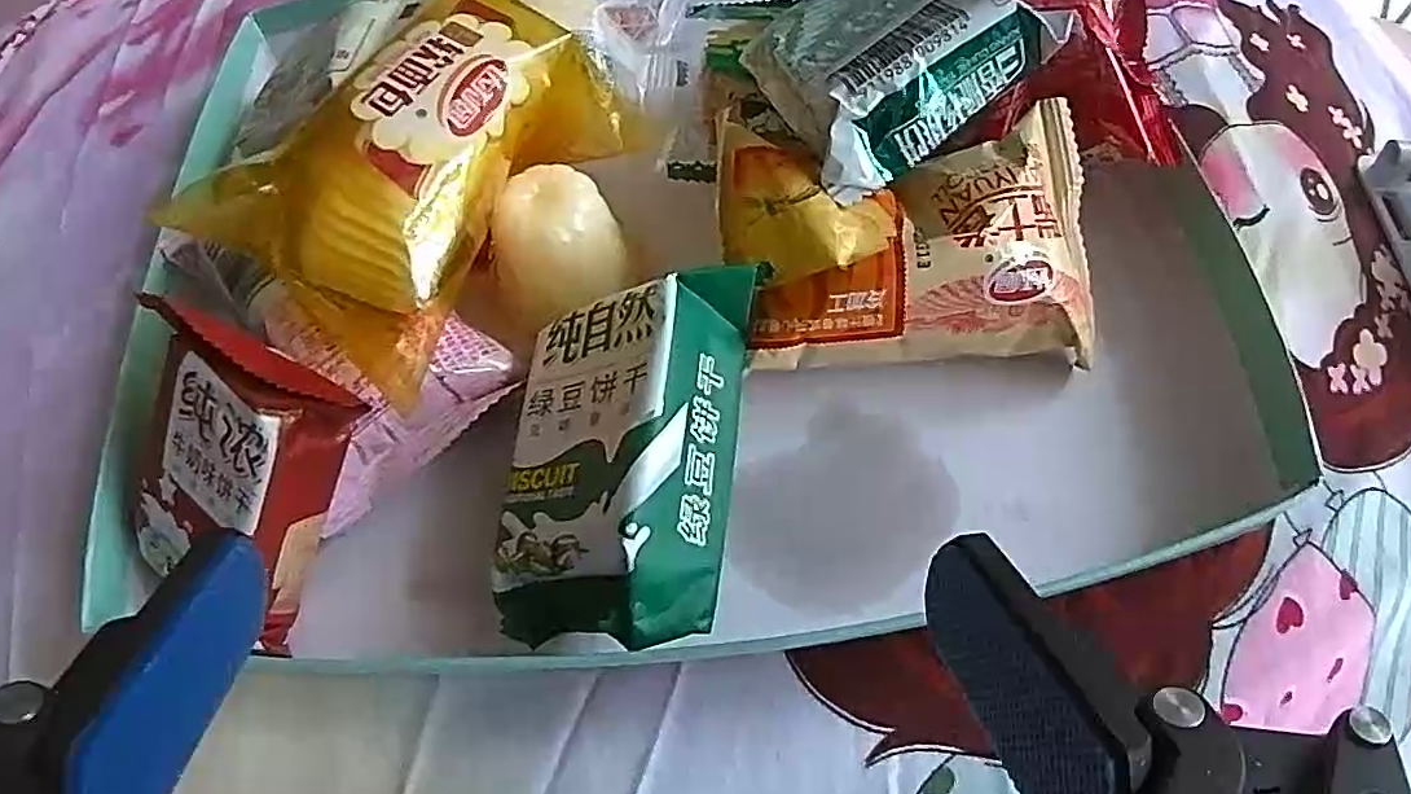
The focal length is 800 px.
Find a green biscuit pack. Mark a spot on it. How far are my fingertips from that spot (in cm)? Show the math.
Where the fingertips would meet: pixel (596, 520), depth: about 12.9 cm
Green biscuit pack: pixel (622, 463), depth: about 14.3 cm
Ahead = object depth - fingertip depth = 14.3 - 12.9 = 1.4 cm
Right of the fingertips: about 0.5 cm
Down from the fingertips: about -0.7 cm
Distance = sqrt(ahead^2 + right^2 + down^2) = sqrt(1.4^2 + 0.5^2 + (-0.7)^2) = 1.6 cm
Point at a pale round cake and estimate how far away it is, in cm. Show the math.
Position in the image: (557, 223)
Edge pixels: (493, 272), (610, 210)
Size in the image = sqrt((610 - 493)^2 + (272 - 210)^2) = 132 px
Actual size: about 3.1 cm
Distance = focal length * actual size / size in the image = 800 * 3.1 / 132 = 18.8 cm
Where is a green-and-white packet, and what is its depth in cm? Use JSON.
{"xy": [900, 68], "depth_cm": 15.6}
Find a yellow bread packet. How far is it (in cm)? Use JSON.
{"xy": [401, 152], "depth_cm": 14.8}
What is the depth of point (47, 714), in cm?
6.0
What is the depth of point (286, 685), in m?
0.17
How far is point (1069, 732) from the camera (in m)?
0.06
